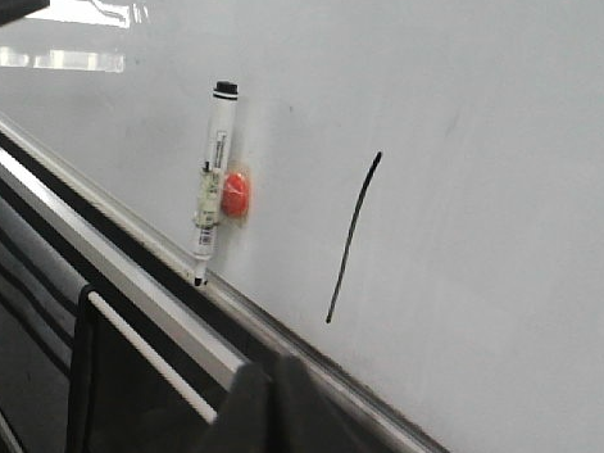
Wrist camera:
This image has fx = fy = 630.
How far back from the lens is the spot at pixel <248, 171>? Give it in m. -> 0.397 m
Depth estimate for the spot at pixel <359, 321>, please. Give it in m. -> 0.342 m
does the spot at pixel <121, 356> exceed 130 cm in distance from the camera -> No
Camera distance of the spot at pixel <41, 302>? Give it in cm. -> 67.0 cm
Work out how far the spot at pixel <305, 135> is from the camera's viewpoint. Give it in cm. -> 35.6 cm
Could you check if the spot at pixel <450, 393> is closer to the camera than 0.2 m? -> No
